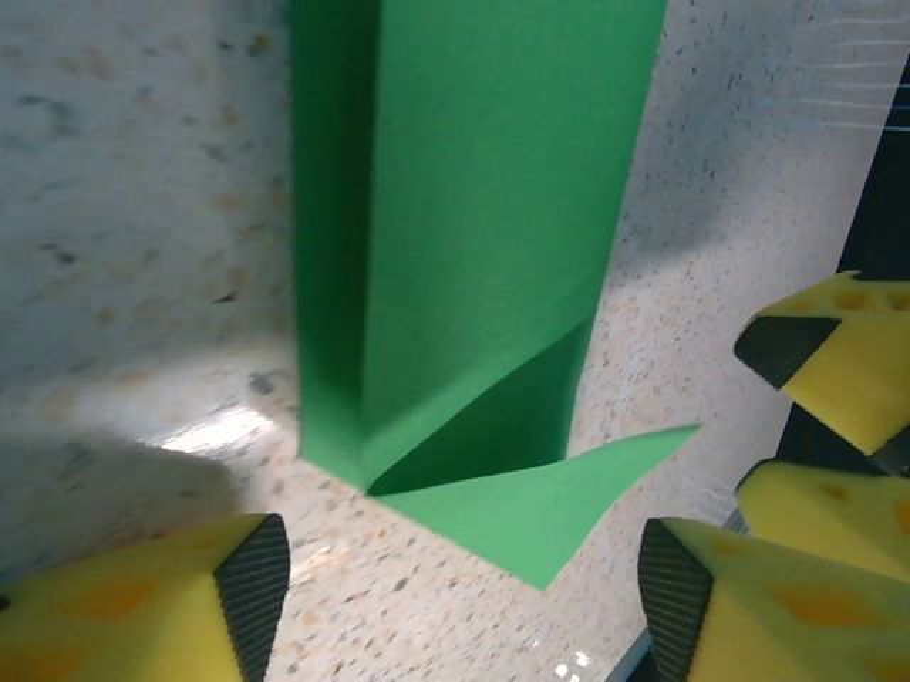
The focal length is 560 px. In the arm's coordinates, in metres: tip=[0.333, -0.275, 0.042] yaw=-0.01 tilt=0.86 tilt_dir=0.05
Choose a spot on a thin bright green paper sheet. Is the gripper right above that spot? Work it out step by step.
Thin bright green paper sheet: pixel (465, 128)
Going straight down, the gripper lands at: (378, 488)
Error right in the image: about 0.024 m
Error up in the image: about 0.063 m
Image right, in the arm's axes = (cos(yaw), sin(yaw)) = (cos(-0.01), sin(-0.01)) = (1.000, -0.010)
Image up, in the arm's axes = (-sin(yaw), cos(yaw)) = (0.010, 1.000)
Move = error right * image right + error up * image up = 0.024 * (1.000, -0.010) + 0.063 * (0.010, 1.000) = (0.025, 0.063) m
Goal = tip + move = (0.333, -0.275) + (0.025, 0.063) = (0.358, -0.212) m
Length of the move = sqrt(0.025^2 + 0.063^2) = 0.068 m
Lined up (within 0.02 m)? 0.068 >= 0.02, so no
